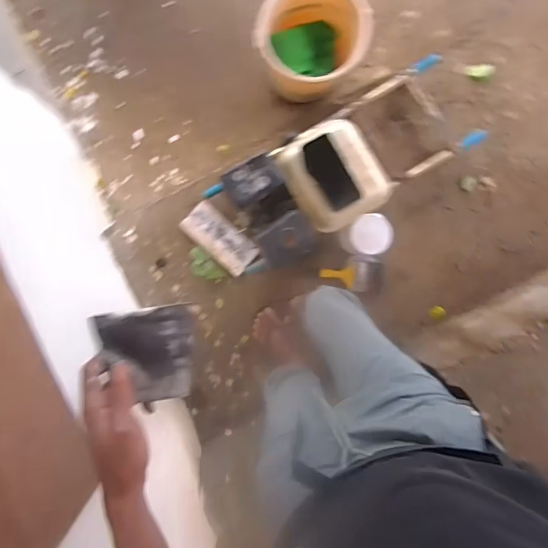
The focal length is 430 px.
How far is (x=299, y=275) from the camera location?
4.588 feet

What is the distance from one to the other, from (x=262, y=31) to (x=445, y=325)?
3.412ft

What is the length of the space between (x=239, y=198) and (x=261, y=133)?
0.560m

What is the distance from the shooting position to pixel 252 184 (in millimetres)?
990

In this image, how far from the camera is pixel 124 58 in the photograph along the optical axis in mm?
1471

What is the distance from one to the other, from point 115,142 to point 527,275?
1404 mm

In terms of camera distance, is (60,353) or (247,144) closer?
(60,353)

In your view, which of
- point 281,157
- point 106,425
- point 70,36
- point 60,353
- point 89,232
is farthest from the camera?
point 70,36

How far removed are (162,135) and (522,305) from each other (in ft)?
4.105

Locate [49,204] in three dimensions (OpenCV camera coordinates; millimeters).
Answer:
(-663, -205, 1174)

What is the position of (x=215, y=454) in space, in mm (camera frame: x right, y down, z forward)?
(-189, 541, 1333)

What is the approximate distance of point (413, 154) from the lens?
1.345 meters

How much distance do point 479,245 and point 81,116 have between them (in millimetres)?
1437

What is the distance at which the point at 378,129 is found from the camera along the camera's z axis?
52.80 inches

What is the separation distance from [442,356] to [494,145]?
643mm

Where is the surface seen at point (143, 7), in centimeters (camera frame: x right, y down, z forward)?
(-48.2, -97.9, 145.1)

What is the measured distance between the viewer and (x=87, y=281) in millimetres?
1069

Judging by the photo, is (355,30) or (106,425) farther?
(355,30)

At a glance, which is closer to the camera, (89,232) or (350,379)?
(350,379)

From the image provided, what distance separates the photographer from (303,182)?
39.29 inches

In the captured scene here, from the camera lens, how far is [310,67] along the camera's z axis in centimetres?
133.9

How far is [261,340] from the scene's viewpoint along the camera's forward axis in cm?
136.5

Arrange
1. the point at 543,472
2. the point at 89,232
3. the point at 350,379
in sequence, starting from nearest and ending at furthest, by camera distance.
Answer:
the point at 350,379, the point at 543,472, the point at 89,232
